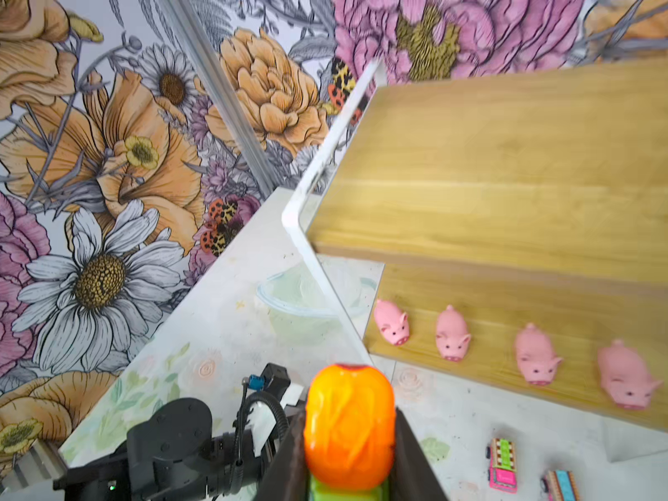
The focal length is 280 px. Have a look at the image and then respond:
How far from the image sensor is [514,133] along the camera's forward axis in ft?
0.636

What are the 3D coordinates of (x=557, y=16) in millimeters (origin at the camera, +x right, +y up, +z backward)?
(260, 254, -324)

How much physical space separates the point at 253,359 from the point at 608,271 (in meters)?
0.524

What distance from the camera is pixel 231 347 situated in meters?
0.557

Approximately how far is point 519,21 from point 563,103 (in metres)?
0.227

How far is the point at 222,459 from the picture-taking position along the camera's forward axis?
313 mm

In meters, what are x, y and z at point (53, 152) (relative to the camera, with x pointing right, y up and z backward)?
(-0.460, 0.151, -0.497)

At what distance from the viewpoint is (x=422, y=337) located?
30.0 centimetres

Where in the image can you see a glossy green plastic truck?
[349, 416]

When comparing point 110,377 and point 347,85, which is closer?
point 347,85

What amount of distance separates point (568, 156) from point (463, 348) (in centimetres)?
17.4

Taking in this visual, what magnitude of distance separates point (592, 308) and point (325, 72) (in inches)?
20.87

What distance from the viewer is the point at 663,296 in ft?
0.379

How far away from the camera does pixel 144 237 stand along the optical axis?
25.04 inches

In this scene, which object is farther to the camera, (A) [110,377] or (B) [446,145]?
(A) [110,377]

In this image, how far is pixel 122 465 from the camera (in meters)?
0.286

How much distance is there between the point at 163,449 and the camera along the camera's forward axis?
260mm

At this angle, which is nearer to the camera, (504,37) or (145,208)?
(504,37)
